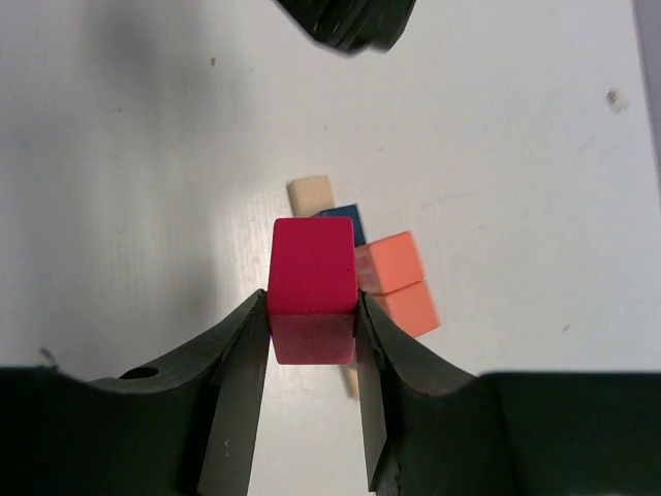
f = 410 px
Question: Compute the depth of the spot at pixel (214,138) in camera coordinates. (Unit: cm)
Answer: Estimated at 31.1 cm.

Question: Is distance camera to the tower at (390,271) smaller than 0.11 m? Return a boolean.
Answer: false

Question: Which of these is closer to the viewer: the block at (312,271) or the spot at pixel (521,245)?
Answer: The block at (312,271), it seems.

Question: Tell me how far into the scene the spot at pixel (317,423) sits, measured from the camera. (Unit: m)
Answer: About 0.320 m from the camera.

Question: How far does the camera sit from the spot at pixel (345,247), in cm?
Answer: Maybe 14.3 cm.

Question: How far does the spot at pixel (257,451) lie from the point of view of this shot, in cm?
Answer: Maybe 30.4 cm.

